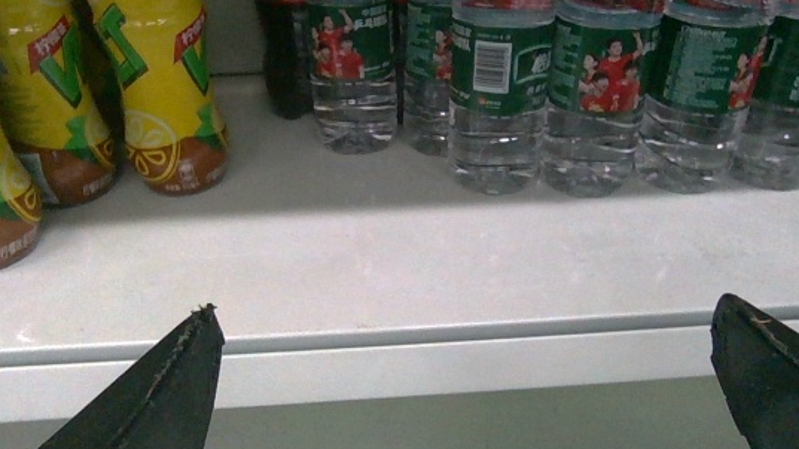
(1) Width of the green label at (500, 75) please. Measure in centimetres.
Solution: 5.7 cm
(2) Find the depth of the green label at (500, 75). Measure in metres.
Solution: 0.355 m
